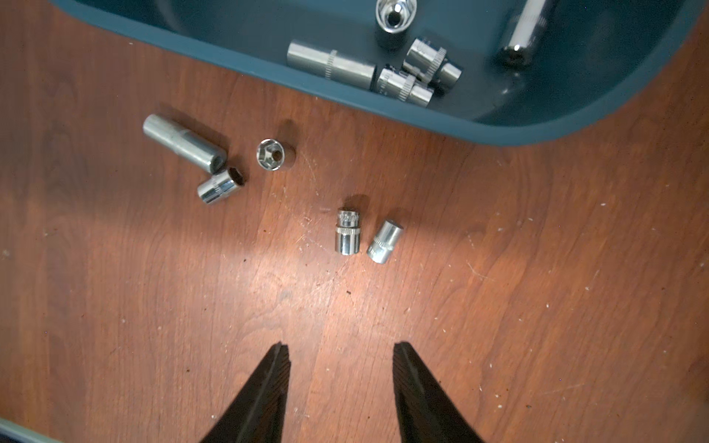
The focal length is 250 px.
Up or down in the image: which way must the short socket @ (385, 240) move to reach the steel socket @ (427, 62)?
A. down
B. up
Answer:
B
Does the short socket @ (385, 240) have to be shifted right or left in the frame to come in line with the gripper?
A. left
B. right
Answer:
A
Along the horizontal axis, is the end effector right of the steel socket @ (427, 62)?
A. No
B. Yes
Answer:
A
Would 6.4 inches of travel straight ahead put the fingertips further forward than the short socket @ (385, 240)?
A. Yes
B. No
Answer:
A
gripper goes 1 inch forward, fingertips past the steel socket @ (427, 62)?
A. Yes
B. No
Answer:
B
